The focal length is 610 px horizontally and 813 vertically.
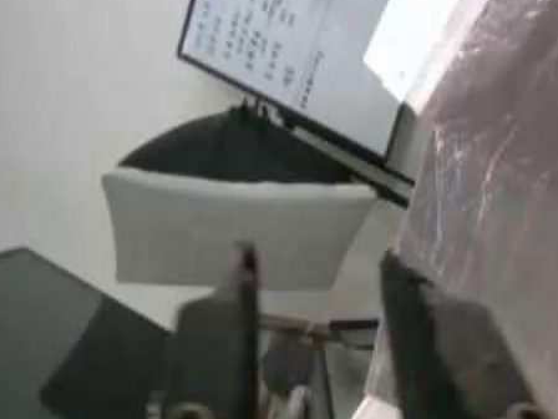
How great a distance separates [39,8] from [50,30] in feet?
0.301

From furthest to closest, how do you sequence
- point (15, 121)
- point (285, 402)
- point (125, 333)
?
point (15, 121) → point (285, 402) → point (125, 333)

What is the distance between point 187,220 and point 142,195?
5.05 inches

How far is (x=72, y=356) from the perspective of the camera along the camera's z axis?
1221 mm

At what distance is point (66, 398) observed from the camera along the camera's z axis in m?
1.062

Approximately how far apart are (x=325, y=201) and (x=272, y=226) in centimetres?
15.9

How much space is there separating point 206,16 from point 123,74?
48.6 centimetres

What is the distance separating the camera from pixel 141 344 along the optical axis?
1453 mm

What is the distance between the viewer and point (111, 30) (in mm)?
2940

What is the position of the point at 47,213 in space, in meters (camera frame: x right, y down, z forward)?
(-1.144, 0.022, 3.012)

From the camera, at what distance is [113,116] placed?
296.3 cm

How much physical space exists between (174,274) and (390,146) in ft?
4.203

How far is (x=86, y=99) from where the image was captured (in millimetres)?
2964

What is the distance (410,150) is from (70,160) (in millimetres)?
1626

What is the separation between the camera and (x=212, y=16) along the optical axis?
9.010 ft

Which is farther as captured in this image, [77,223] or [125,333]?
[77,223]

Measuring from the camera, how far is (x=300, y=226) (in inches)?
67.05

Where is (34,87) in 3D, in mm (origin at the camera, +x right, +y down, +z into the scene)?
(-1179, -430, 2974)

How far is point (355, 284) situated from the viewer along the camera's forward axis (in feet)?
9.786

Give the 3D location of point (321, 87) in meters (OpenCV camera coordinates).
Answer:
(0.188, -0.392, 2.752)

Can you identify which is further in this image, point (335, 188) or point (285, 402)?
point (285, 402)

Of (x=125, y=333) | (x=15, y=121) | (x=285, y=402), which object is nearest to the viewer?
(x=125, y=333)
